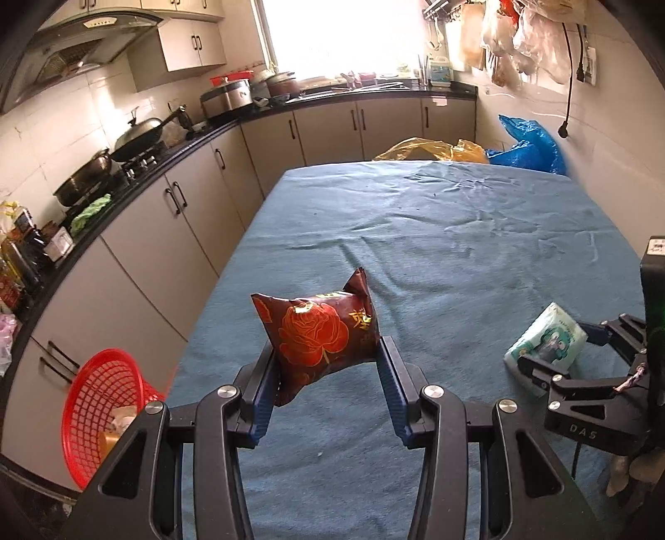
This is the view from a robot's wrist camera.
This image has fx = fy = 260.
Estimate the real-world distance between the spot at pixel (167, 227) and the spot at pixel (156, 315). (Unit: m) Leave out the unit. 0.349
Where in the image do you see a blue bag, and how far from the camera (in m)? (528, 146), 0.552 metres
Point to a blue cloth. (478, 258)
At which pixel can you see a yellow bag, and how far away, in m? (432, 150), 0.828 metres
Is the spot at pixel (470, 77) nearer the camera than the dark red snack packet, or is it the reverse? dark red snack packet
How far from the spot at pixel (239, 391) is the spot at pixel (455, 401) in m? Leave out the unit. 0.070
